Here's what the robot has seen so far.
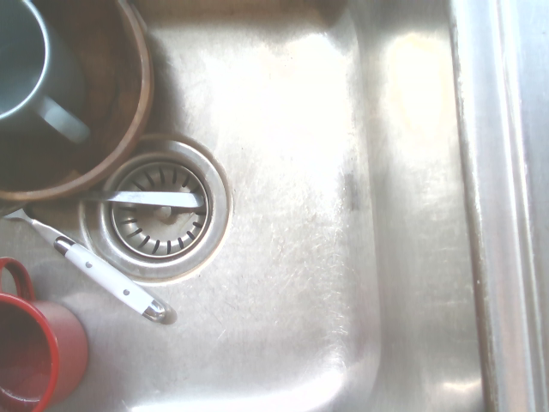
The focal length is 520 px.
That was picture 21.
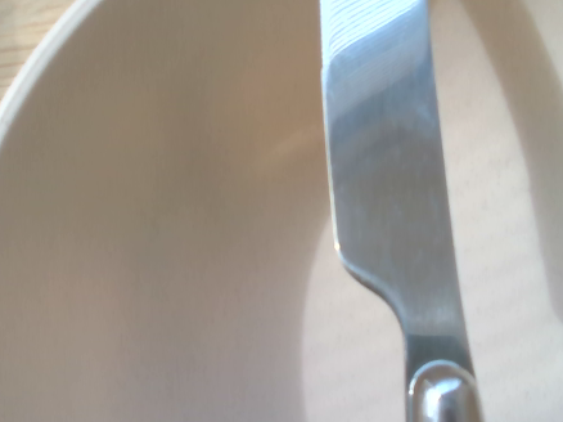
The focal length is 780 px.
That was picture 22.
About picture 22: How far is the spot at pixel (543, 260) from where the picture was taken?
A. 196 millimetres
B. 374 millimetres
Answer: A
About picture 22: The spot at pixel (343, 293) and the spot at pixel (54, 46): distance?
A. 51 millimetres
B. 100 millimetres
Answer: B
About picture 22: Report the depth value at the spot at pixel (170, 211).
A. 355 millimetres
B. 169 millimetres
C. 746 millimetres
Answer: B
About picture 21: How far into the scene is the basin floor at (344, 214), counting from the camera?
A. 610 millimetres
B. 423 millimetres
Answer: B
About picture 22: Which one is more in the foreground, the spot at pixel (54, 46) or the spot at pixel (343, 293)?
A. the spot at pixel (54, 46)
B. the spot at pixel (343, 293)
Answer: A
